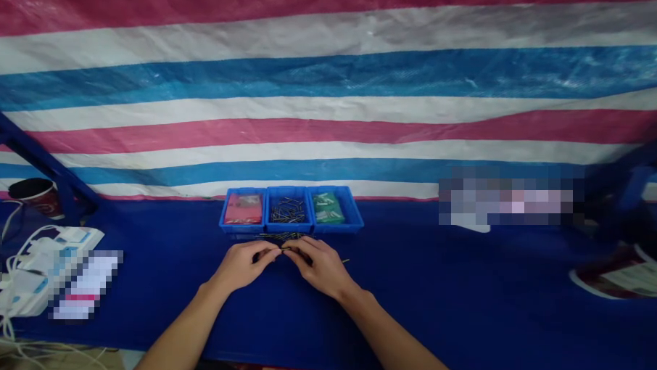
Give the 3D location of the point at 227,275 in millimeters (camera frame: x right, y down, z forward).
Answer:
(-163, 201, 345)

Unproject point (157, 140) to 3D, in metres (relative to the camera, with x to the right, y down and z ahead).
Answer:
(-0.345, -0.127, 0.390)

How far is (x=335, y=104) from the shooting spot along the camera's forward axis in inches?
16.62

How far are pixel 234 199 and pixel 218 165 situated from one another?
0.382 feet

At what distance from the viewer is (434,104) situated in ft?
1.440

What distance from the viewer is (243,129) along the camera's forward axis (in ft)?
1.460

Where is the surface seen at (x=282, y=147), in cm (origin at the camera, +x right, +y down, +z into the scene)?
(-10.0, -11.1, 50.1)

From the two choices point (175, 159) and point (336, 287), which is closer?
point (336, 287)

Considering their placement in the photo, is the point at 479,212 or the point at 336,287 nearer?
the point at 336,287

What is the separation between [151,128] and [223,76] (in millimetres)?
198

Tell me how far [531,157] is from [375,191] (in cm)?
27.9

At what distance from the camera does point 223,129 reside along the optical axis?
0.431 meters

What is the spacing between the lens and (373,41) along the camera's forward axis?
0.343m

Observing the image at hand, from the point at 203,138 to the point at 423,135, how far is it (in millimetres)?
431

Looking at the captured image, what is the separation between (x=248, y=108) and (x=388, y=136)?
275 mm

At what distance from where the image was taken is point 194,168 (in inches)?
18.64

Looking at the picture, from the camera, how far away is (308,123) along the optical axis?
45.6cm

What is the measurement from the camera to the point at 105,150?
1.194ft

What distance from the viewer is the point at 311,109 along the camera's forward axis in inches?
16.81

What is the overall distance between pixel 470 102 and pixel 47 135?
76.9cm

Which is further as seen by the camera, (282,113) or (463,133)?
(463,133)
